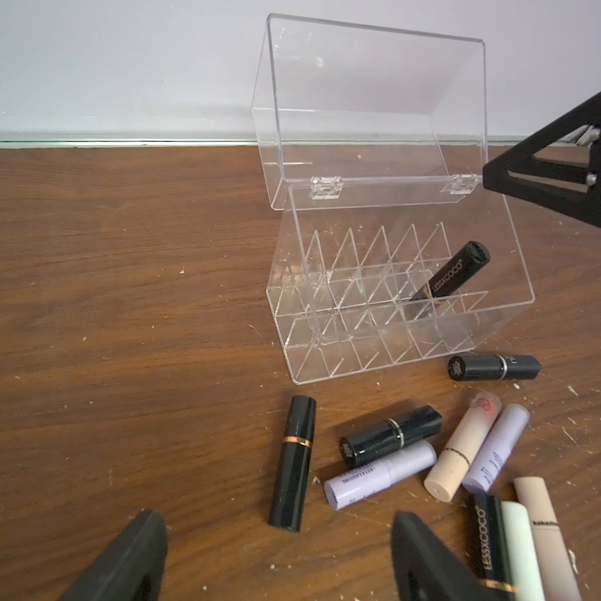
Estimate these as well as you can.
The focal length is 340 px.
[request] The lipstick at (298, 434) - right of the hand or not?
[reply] yes
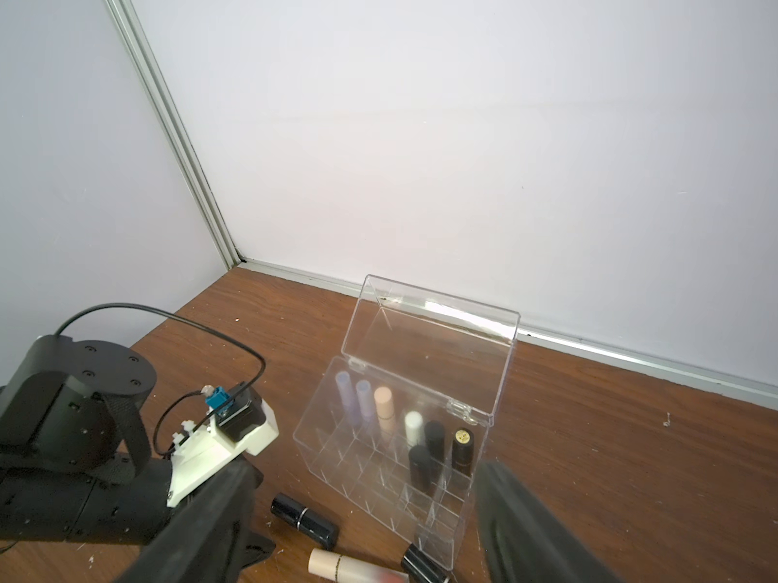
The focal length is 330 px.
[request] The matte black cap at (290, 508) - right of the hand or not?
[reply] no
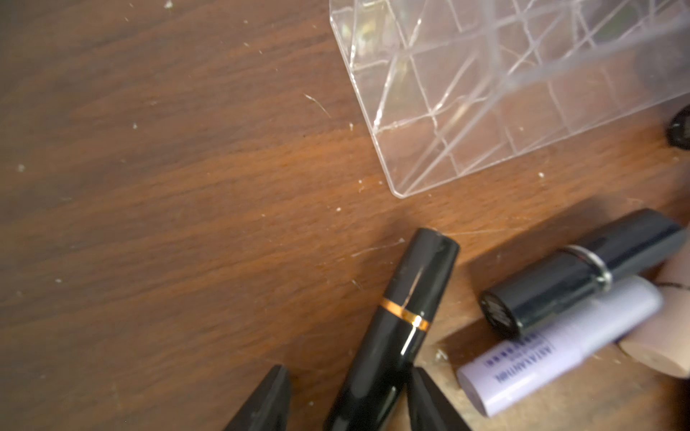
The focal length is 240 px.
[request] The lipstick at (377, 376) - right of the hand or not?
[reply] yes
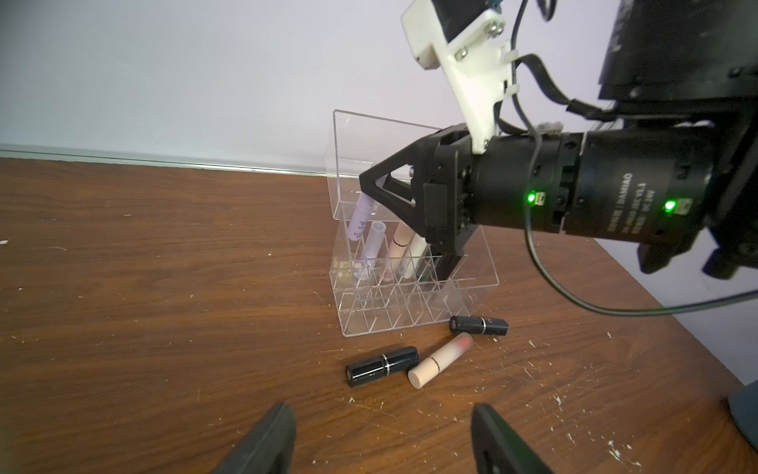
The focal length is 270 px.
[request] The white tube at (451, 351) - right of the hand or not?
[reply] yes
